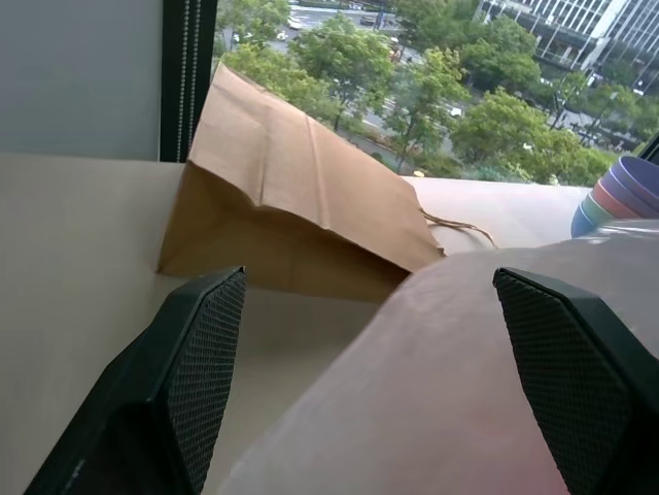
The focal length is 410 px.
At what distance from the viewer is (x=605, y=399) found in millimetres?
63

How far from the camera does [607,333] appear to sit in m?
0.07

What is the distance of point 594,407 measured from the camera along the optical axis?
65 millimetres

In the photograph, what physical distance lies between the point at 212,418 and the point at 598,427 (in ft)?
0.22

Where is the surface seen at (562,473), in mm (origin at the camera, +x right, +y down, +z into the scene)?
(43, 42, 75)

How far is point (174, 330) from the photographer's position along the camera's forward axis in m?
0.07

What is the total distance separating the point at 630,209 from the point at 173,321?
1.619ft

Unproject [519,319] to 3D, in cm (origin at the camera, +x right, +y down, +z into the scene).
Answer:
(4.3, 1.6, 9.3)

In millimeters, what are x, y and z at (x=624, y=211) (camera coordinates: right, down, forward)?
(311, -40, 427)

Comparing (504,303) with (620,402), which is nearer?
(620,402)

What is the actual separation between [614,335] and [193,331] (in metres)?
0.07

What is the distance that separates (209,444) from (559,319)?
0.07m

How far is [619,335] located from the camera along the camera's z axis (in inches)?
2.65

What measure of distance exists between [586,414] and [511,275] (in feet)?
0.13

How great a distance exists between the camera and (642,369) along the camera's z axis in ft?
0.20

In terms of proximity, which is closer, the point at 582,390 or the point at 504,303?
the point at 582,390

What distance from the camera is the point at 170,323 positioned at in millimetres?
70

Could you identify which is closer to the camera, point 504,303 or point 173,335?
point 173,335

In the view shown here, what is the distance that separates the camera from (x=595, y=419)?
0.07 meters

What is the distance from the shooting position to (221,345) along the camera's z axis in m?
0.08
